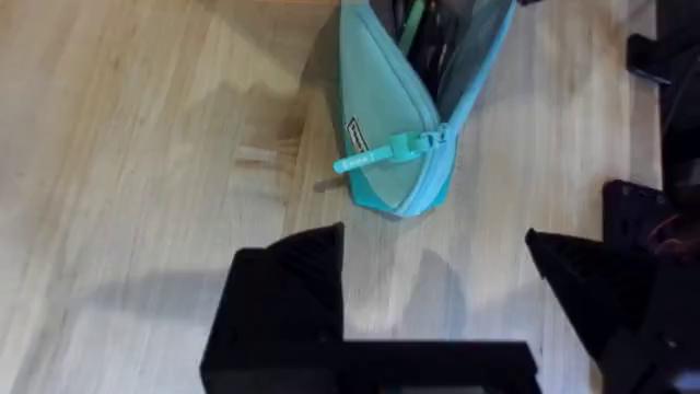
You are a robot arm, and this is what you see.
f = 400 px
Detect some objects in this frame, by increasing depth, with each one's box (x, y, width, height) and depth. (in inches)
1. teal pencil case: [334, 0, 181, 217], 9.6 in
2. green pen: [398, 0, 27, 56], 11.9 in

